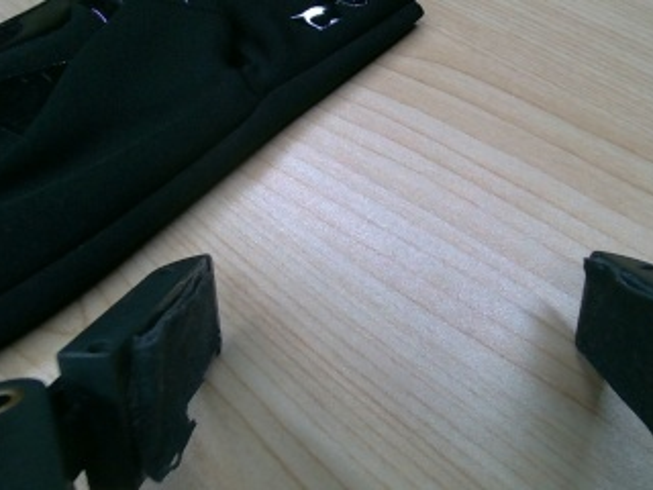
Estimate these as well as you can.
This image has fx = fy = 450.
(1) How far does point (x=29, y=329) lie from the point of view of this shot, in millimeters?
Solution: 121 mm
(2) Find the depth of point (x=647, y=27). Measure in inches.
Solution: 5.9 in
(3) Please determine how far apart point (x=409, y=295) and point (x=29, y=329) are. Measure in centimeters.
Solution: 10.0 cm
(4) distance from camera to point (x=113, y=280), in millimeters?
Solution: 127 mm
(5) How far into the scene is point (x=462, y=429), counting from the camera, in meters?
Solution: 0.102 m
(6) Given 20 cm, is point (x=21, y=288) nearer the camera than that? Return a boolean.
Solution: true
